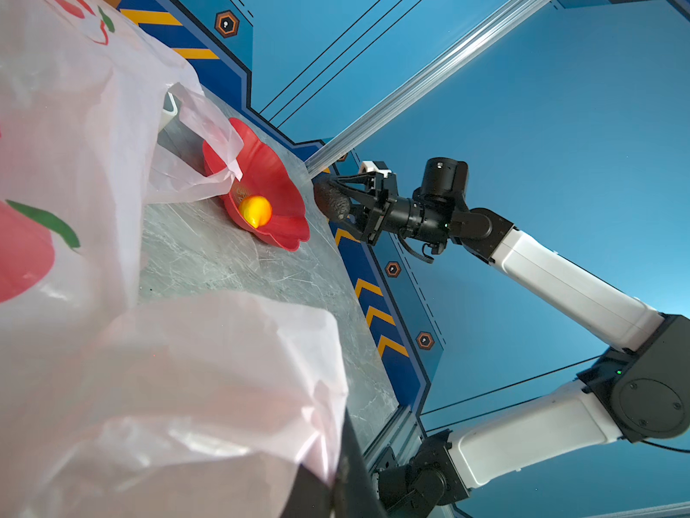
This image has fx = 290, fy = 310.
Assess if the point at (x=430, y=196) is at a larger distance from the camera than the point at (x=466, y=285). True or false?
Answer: false
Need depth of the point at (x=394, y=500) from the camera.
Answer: Its depth is about 42.6 cm.
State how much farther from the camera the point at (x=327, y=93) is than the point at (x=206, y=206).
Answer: The point at (x=327, y=93) sits 33.9 cm further back.
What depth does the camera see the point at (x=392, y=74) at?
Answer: 79.4 cm from the camera.
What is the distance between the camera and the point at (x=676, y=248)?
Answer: The depth is 59.4 cm.
